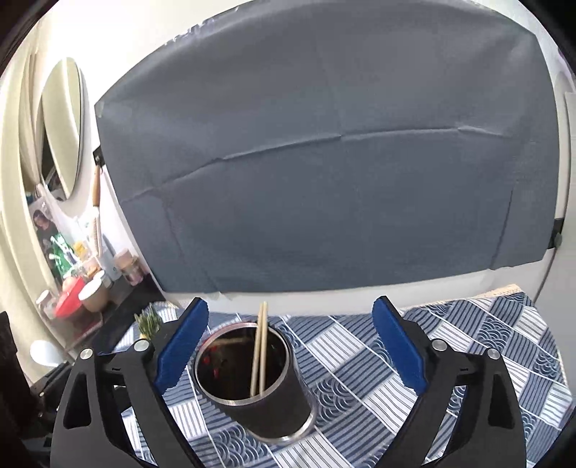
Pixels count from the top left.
How far off is the point at (187, 64) from whoever took this picture?
[A] 55.0 centimetres
[B] 28.5 centimetres
[C] 105.9 centimetres
[D] 204.2 centimetres
[B] 28.5 centimetres
How far off is the point at (238, 257) from whoever took this picture?
[A] 47.1 centimetres
[B] 105.8 centimetres
[C] 158.6 centimetres
[D] 70.5 centimetres
[A] 47.1 centimetres
How far off is the point at (137, 148) from whoever took this picture?
[A] 20.4 centimetres
[B] 75.2 centimetres
[C] 39.1 centimetres
[D] 10.6 centimetres
[C] 39.1 centimetres
How far off is the point at (357, 163) from whoever took this picture?
[A] 19.6 centimetres
[B] 32.9 centimetres
[B] 32.9 centimetres
How far off is the point at (339, 60) from whoever took this picture?
[A] 11.3 centimetres
[B] 25.2 centimetres
[C] 16.8 centimetres
[D] 37.6 centimetres
[B] 25.2 centimetres
